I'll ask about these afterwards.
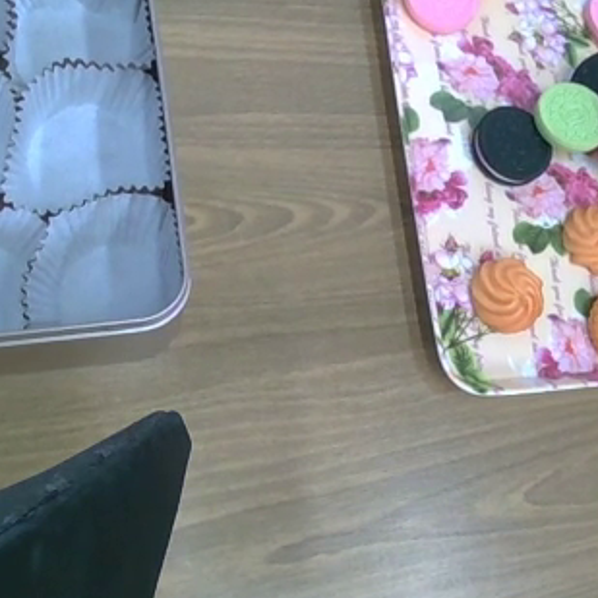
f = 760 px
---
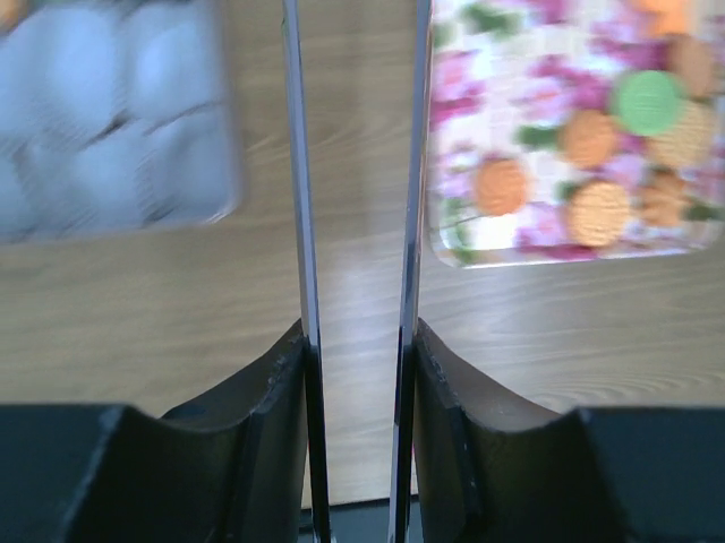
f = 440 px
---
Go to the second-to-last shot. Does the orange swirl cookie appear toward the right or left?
right
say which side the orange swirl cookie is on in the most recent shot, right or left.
right
